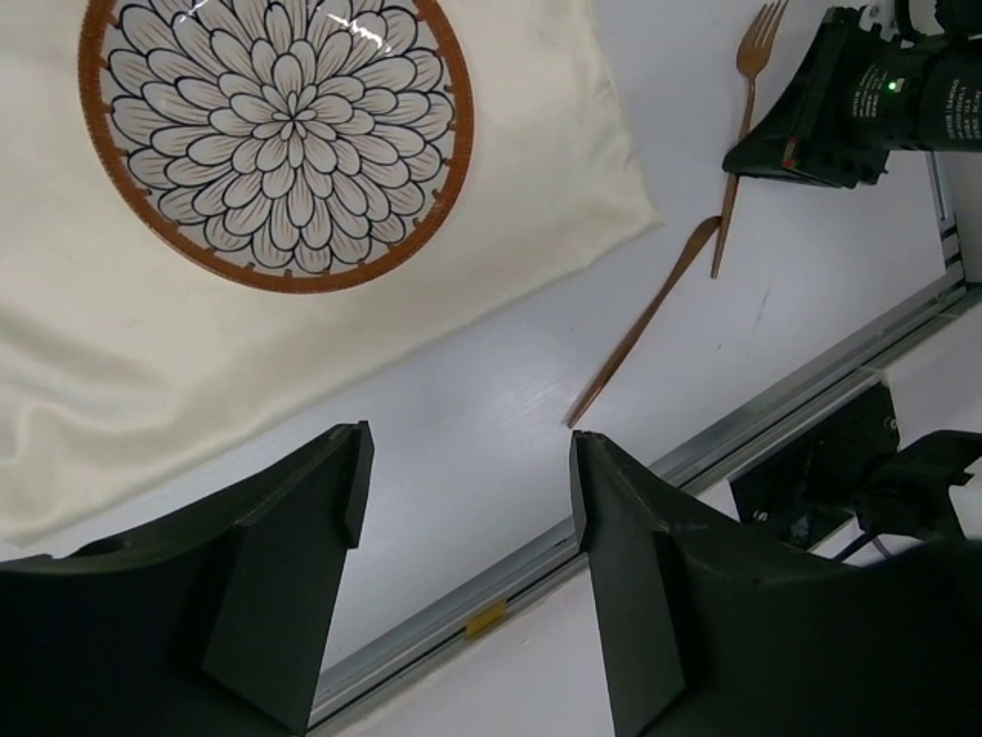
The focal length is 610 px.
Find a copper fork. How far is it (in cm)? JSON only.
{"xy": [758, 42], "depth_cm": 46.6}
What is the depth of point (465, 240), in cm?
40.8
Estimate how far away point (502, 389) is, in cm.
43.8
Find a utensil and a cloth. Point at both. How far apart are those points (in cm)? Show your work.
Utensil: at (697, 241), depth: about 47.9 cm
Cloth: at (144, 364), depth: about 34.9 cm
Difference in the image plane: about 38.0 cm
Depth difference = 47.9 - 34.9 = 13.0 cm
Straight-line distance = sqrt(difference in the image plane^2 + depth difference^2) = sqrt(38.0^2 + 13.0^2) = 40.2 cm
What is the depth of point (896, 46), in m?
0.36
